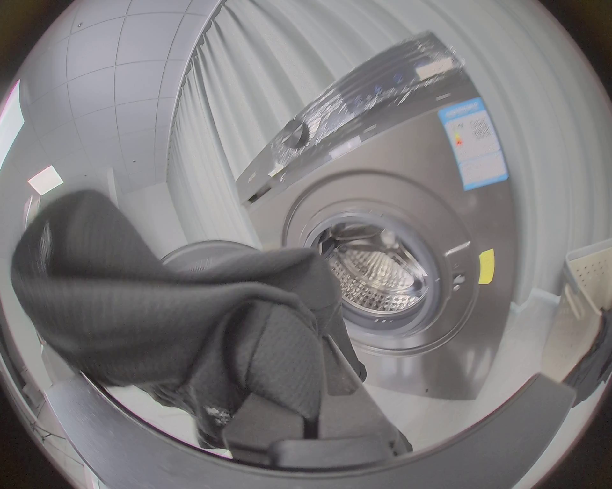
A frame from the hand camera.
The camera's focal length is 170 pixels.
depth check: pixel 311,169 vs pixel 185,128, which is farther
pixel 185,128
What's nearer the camera in this picture, pixel 160,168 or pixel 439,205?
pixel 439,205
How much more distant than pixel 421,341 is pixel 168,243?
278.2 cm
what depth is pixel 296,110 at
72.4 cm
What distance separates pixel 421,341 from pixel 296,110?
106.6 cm
Please give distance of pixel 168,243 from pixel 185,128.
263.3 cm
